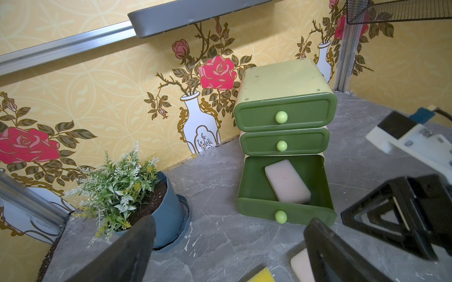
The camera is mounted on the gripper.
If y coordinates were measured upward from the bottom edge of the photo, which of the round light green knob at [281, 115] or the potted plant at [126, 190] would have the smaller y?
the potted plant
A vertical line sweeps across the photo from right to left. Which does it reach last, the round light green knob or the potted plant?
the potted plant
If the potted plant and the round light green knob were packed in a box in reverse order from how the photo shows them, which side would the round light green knob be on, right or left?
left
Turn the image upside down: which of the potted plant or the round light green knob would now appear lower?
the round light green knob
